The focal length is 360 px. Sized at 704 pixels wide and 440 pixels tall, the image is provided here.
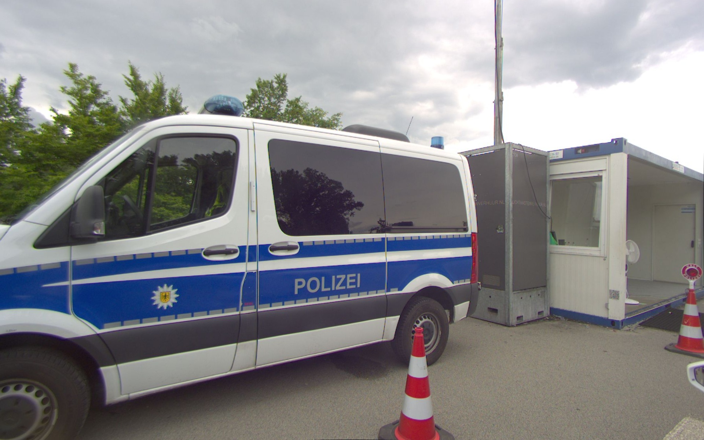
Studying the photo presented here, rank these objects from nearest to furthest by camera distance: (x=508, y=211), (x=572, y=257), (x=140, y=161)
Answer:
1. (x=140, y=161)
2. (x=508, y=211)
3. (x=572, y=257)

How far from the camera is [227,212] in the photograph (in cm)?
274

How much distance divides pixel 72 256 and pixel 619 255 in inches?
262

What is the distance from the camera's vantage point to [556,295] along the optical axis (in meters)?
6.16

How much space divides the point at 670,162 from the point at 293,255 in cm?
800

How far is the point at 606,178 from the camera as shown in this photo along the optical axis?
18.3ft

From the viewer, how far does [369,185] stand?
3.46 metres

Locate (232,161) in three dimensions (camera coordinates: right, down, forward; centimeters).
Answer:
(-92, -44, 272)

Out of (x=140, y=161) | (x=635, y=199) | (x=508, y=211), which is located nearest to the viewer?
(x=140, y=161)

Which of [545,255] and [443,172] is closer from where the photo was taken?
[443,172]

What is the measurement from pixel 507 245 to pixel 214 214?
4.40 metres

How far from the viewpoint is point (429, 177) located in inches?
150

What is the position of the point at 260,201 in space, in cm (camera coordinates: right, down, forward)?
(-76, -17, 288)

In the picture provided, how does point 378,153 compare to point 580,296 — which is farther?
point 580,296

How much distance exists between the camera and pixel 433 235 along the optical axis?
12.8ft

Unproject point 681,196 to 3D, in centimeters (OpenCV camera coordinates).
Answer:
(850, -65, 940)

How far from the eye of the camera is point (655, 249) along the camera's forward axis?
388 inches

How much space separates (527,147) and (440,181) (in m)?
2.66

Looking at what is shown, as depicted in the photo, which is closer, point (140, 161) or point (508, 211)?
point (140, 161)

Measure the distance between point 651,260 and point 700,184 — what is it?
2172mm

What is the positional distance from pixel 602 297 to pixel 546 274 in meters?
0.88

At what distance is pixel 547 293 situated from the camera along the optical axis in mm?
6274

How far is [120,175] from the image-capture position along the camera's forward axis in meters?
3.79
